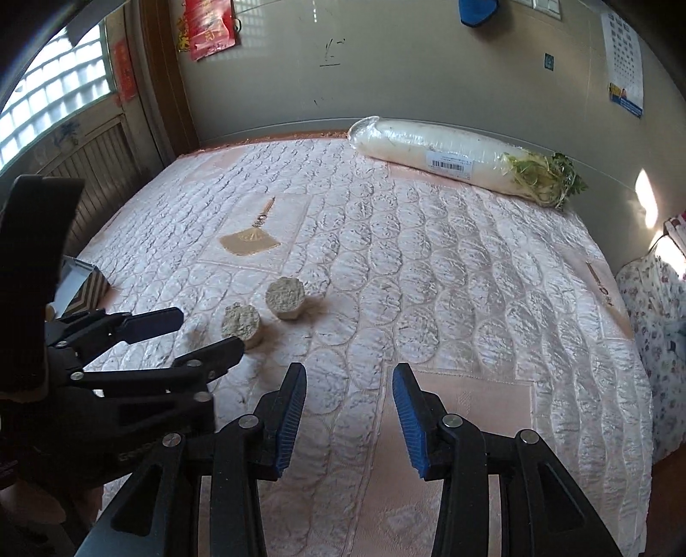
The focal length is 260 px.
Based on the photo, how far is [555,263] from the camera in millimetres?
193

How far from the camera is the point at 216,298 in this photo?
206 millimetres

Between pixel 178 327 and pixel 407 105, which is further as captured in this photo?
pixel 407 105

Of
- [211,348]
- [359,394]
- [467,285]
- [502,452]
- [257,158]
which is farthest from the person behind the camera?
[257,158]

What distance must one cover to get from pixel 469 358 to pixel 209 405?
0.152 meters

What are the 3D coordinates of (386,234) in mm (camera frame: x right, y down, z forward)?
(40, -66, 241)

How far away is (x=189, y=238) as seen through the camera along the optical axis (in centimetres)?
26.8

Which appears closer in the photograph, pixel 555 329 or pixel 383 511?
pixel 383 511

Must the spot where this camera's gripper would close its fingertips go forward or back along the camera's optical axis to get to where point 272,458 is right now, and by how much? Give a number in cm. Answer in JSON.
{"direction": "back", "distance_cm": 6.5}

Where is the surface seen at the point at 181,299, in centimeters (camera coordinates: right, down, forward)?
(-14.9, -0.4, 20.9)

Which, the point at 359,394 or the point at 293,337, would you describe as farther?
the point at 293,337

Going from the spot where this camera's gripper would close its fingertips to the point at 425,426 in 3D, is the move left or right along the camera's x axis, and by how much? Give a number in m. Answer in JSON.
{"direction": "right", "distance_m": 0.024}

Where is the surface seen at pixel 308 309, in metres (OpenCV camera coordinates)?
(-0.027, 0.004, 0.193)

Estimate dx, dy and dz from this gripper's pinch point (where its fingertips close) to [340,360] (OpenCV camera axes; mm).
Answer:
(-4, -1, 37)

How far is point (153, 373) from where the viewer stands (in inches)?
3.54

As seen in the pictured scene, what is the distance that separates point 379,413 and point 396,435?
17 millimetres

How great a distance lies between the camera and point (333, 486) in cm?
11.8

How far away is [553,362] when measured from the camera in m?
0.143

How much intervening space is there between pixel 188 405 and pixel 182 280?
18.3cm

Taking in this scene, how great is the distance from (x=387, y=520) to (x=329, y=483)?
0.039 metres

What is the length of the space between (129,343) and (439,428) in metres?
0.187

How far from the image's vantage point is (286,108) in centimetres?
56.2

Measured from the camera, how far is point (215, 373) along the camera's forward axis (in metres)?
0.124

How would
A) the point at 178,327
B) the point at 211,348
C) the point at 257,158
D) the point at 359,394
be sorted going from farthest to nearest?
1. the point at 257,158
2. the point at 178,327
3. the point at 359,394
4. the point at 211,348

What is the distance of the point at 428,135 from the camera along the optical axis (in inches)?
10.67

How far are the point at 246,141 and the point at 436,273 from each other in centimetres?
53.6

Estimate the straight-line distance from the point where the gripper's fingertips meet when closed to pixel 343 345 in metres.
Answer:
0.045
